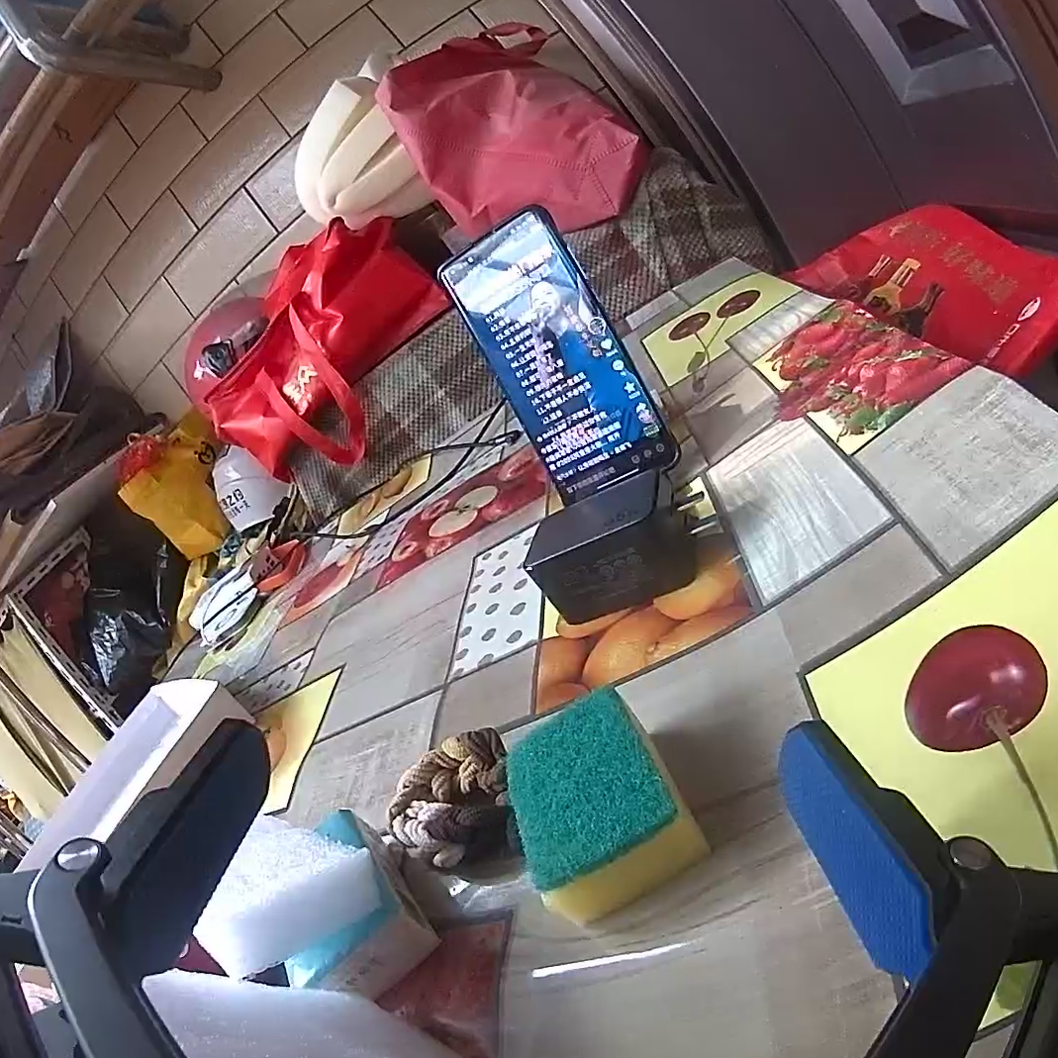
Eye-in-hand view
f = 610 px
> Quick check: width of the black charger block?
approx. 3 in
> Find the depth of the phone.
approx. 13 in
